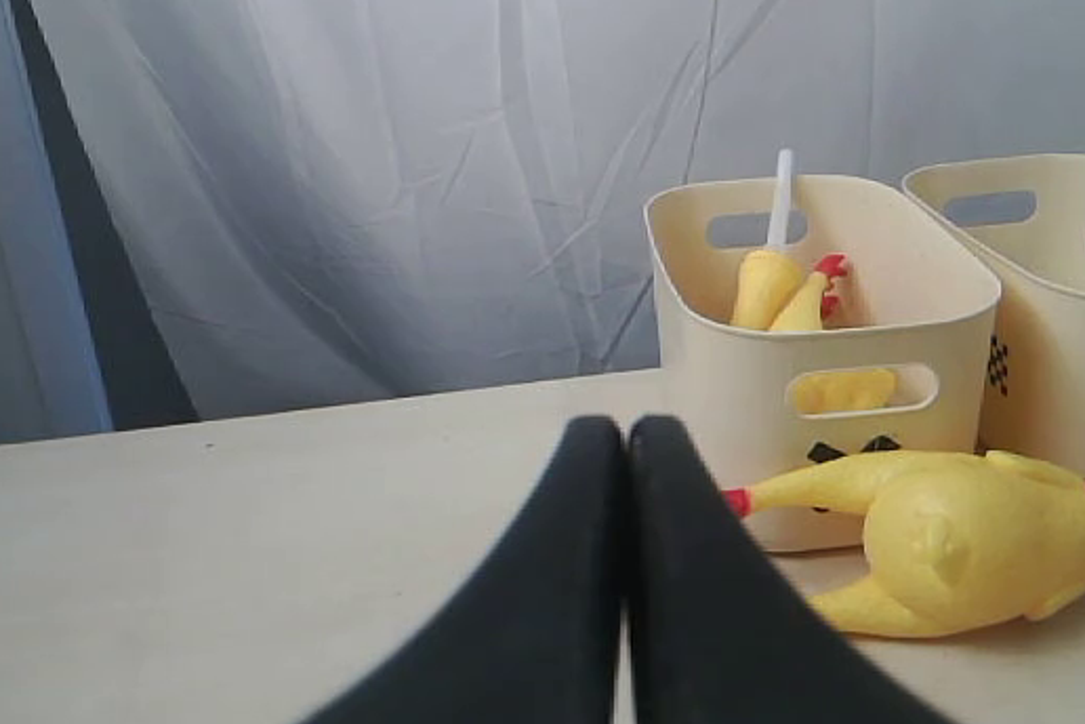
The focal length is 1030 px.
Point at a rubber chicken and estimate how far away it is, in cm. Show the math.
Pixel: (978, 541)
Edges: (1009, 453), (1009, 619)
Apparent span = 619 - 453 = 166 px
Physical span ≈ 7.9 cm
Distance from the camera = focal length · physical span / apparent span = 1030 · 7.9 / 166 = 49.0 cm
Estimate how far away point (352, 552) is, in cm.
60.1
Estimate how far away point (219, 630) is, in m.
0.55
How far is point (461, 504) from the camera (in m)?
0.64
